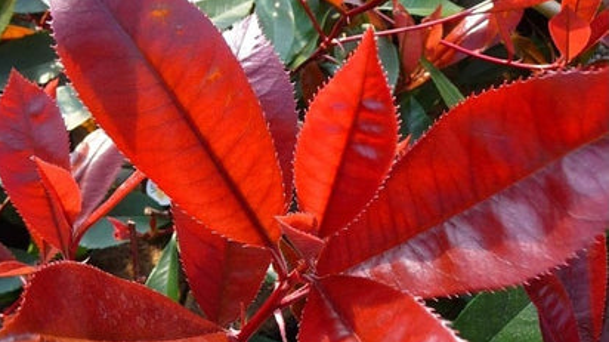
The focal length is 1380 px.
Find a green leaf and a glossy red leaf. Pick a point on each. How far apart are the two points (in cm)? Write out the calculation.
Green leaf: at (500, 323), depth: about 48.5 cm
Glossy red leaf: at (167, 94), depth: about 35.2 cm
Difference in the image plane: about 13.9 cm
Depth difference = 48.5 - 35.2 = 13.3 cm
Distance = sqrt(difference in the image plane^2 + depth difference^2) = sqrt(13.9^2 + 13.3^2) = 19.2 cm
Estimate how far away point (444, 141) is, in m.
0.349
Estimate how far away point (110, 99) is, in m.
0.352
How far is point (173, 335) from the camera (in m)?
0.362
